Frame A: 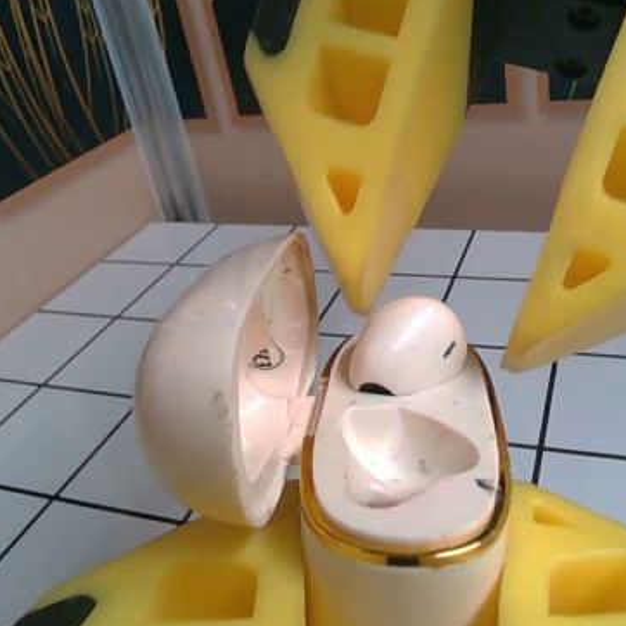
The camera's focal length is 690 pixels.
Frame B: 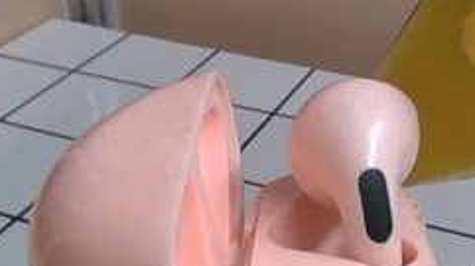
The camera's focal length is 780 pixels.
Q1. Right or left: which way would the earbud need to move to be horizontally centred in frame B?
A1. Left.

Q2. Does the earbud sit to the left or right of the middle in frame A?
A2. Right.

